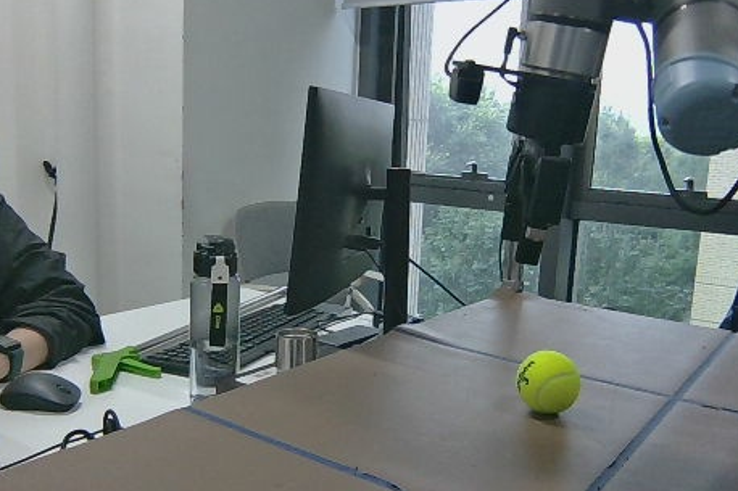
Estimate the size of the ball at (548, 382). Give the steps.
Physical span ≈ 6.5 cm
Edges: (516, 382), (579, 382)
Apparent span = 579 − 516 = 63 px
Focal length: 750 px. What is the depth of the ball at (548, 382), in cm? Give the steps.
Depth = focal length × physical span ÷ apparent span = 750 × 6.5 ÷ 63 = 77.4 cm
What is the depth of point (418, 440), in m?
0.726
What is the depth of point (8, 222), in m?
1.295
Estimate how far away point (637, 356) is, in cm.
104.2
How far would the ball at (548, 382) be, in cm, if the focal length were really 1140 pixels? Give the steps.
Depth = focal length × physical span ÷ apparent span = 1140 × 6.5 ÷ 63 = 117.6 cm
